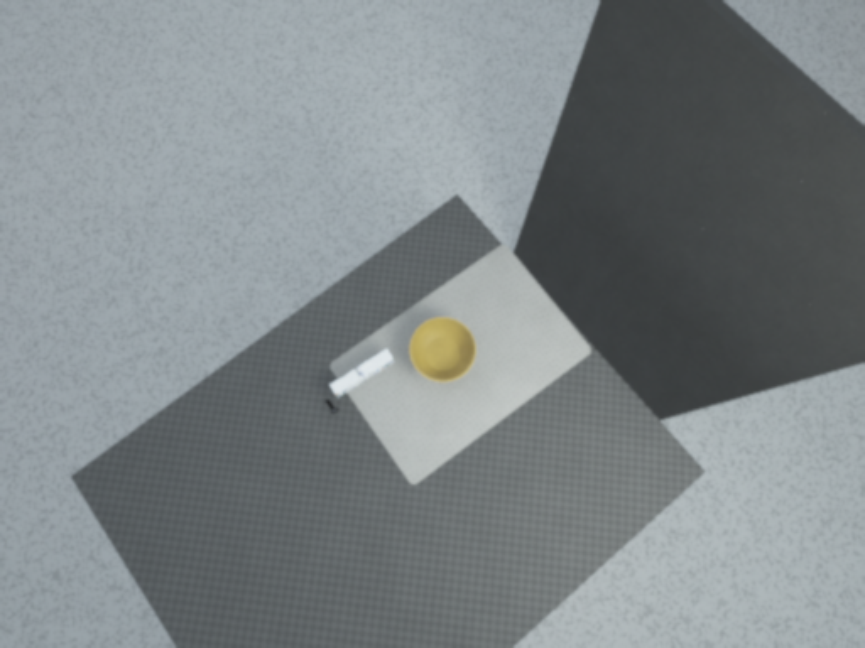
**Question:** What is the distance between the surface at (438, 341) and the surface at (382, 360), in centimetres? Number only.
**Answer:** 11.0

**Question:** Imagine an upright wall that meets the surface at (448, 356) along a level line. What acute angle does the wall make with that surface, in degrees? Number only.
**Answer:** 88

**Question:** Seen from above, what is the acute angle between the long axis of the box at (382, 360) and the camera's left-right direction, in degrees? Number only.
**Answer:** 33

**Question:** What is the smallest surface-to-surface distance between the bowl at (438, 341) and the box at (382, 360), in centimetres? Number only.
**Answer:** 3.2

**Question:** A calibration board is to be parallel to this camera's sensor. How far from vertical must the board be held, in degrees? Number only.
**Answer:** 75

